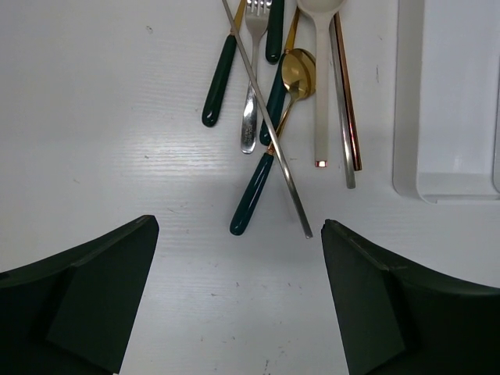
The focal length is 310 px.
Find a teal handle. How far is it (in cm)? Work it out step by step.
Position in the image: (251, 197)
Endpoints: (234, 234), (269, 155)
Apparent span = sqrt((269 - 234)^2 + (234 - 155)^2) = 86 px
Real span ≈ 8.1 cm
Distance = focal length * real span / apparent span = 310 * 8.1 / 86 = 29.2 cm
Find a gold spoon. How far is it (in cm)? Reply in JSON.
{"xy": [299, 68], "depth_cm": 27.6}
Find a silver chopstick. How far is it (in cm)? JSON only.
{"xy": [287, 173], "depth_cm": 27.8}
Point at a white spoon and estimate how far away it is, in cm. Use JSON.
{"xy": [322, 11], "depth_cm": 26.0}
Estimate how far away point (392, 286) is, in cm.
7.7
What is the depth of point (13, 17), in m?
0.27
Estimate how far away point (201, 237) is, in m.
0.30
